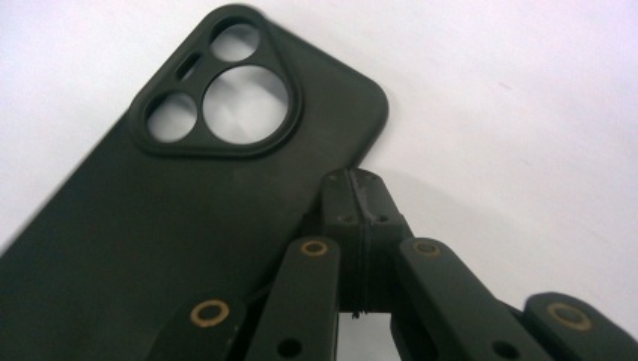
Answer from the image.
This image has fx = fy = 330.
Q: Say how far the spot at pixel (x=428, y=83) is from the case at (x=188, y=187). Measure in cm. Format: JSON
A: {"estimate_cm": 9.2}
Q: Depth estimate for the spot at pixel (x=346, y=81), please. Measure in cm. Format: JSON
A: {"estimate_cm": 10.5}
Q: Tell me if the spot at pixel (x=170, y=303) is farther away than the spot at pixel (x=631, y=137). Format: JSON
A: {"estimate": false}
Q: Of the spot at pixel (x=121, y=215) and the spot at pixel (x=428, y=83), which lies nearer to the camera? Format: JSON
A: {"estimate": "spot at pixel (x=121, y=215)"}
Q: Please tell me the depth of the case at (x=188, y=187) as seen from the camera. Measure in cm. Format: JSON
A: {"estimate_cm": 9.9}
